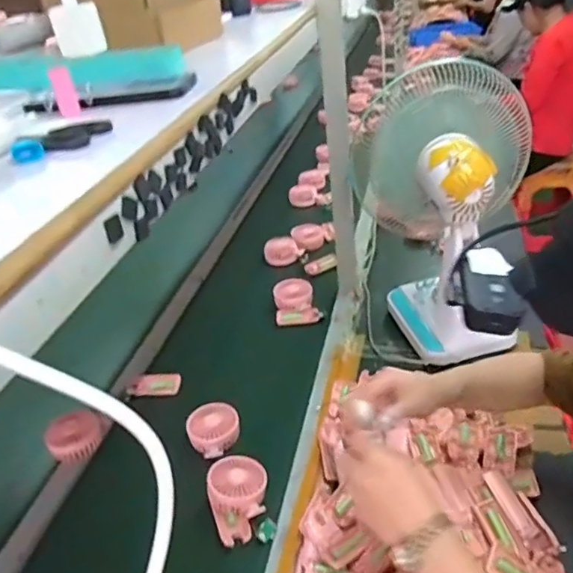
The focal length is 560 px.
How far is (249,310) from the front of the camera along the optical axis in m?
1.413

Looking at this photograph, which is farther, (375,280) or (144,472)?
(375,280)

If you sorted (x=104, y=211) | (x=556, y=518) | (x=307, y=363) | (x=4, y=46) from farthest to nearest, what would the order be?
(x=307, y=363)
(x=4, y=46)
(x=556, y=518)
(x=104, y=211)

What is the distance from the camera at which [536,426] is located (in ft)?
3.105

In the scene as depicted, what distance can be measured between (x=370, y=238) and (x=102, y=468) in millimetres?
906

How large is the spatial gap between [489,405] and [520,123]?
55.8 cm

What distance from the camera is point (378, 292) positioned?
1398mm

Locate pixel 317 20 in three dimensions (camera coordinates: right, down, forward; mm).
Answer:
(59, -499, 1073)

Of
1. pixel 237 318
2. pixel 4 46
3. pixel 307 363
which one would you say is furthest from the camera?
pixel 237 318

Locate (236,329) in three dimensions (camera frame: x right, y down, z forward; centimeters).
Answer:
(-11.9, 10.4, 136.0)

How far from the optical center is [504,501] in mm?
761

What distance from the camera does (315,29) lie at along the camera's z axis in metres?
1.076

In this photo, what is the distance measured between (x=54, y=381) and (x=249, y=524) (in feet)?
2.276

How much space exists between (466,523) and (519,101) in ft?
2.393

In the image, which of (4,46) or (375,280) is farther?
(375,280)

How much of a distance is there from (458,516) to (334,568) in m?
0.179

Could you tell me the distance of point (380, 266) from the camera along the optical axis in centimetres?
155.2

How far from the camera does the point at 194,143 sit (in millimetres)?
496

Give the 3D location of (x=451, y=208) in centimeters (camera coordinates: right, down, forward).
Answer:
(28.1, -13.3, 95.9)

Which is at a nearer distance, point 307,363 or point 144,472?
point 144,472

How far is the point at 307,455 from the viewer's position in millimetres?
950

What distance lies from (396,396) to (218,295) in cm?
88.4

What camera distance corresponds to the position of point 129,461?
3.493 ft
